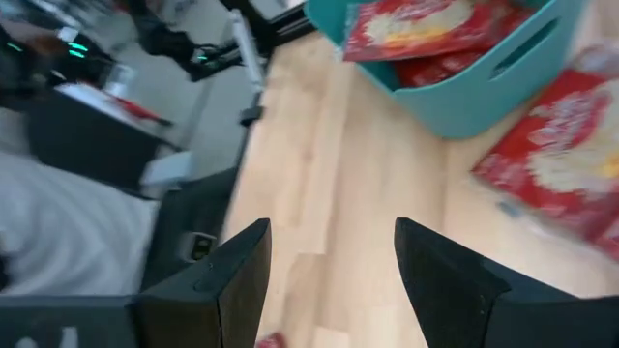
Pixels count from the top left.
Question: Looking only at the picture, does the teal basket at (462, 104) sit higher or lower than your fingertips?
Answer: higher

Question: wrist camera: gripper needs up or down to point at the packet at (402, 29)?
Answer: up

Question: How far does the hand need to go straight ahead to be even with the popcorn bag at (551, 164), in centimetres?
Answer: 15.7 centimeters

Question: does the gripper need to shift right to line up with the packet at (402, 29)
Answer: yes

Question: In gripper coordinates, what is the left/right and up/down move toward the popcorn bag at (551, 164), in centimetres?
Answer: right: 20.0 centimeters and down: 2.8 centimeters

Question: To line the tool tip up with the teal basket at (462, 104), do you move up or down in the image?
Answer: up

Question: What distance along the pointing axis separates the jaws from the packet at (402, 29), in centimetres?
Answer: 29.7 centimeters

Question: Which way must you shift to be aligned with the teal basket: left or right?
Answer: right

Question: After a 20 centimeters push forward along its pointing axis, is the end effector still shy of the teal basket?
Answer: no

